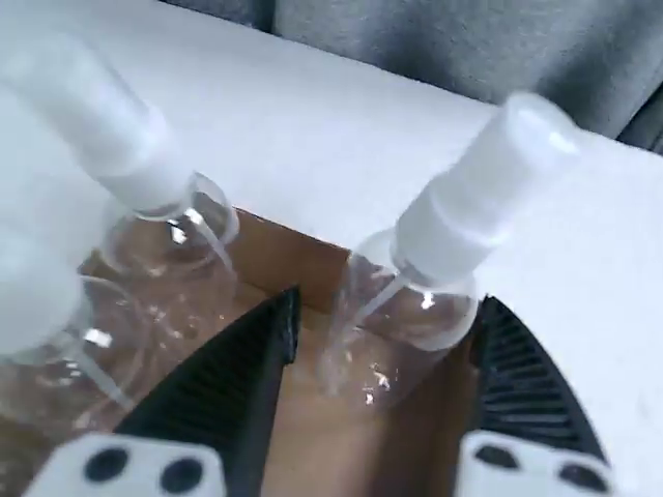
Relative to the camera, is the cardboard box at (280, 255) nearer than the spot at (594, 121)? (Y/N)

Y

